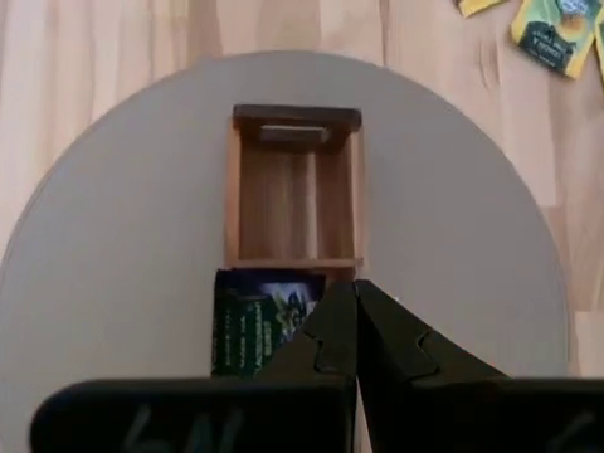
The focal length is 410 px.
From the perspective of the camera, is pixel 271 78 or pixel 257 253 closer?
pixel 257 253

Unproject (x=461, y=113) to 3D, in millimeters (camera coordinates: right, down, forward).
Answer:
(118, -84, 299)

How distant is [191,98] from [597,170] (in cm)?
30.9

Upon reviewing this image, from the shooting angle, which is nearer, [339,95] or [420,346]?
[420,346]

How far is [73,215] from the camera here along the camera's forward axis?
26.0cm

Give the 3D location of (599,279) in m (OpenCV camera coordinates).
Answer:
(0.224, 0.040, 0.296)

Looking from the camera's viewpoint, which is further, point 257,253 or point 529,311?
point 529,311

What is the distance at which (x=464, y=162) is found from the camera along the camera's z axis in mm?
294

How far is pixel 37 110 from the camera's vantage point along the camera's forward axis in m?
0.267

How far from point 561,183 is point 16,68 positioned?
39.1 cm

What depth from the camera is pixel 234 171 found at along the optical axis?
0.736 feet

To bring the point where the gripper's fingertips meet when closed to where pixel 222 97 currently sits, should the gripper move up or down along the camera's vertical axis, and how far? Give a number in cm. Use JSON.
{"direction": "up", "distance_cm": 10.8}

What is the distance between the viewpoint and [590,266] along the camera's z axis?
0.297 meters

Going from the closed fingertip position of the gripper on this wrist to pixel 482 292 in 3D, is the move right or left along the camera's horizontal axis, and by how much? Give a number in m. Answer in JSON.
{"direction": "right", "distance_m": 0.114}

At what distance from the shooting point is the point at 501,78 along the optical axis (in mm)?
309

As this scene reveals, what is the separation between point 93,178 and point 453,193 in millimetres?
244

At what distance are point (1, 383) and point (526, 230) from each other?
0.356 m

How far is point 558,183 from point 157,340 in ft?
1.008

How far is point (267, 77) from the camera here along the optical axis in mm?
286

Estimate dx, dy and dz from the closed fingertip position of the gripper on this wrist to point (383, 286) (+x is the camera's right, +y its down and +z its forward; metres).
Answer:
(0.041, 0.021, 0.167)

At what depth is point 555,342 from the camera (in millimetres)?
284

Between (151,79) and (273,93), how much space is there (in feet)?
0.270

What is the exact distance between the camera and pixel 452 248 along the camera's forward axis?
11.19 inches

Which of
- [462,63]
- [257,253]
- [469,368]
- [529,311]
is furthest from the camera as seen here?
[462,63]

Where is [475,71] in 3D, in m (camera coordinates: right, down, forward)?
(0.133, -0.119, 0.307)

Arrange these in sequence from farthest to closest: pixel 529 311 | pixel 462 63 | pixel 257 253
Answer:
pixel 462 63 → pixel 529 311 → pixel 257 253

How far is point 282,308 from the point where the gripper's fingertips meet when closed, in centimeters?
11.3
